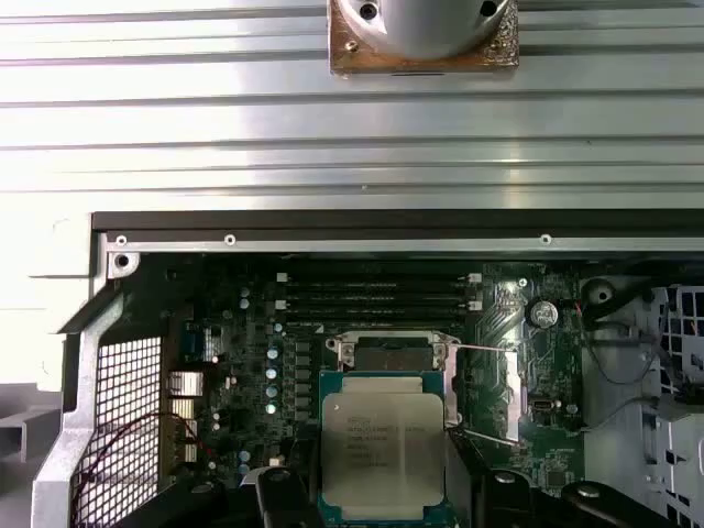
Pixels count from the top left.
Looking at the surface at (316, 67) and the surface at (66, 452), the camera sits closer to the surface at (66, 452).
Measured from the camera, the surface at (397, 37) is 34 cm away.
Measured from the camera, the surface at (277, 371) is 33 cm away.
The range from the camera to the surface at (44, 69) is 39 cm.
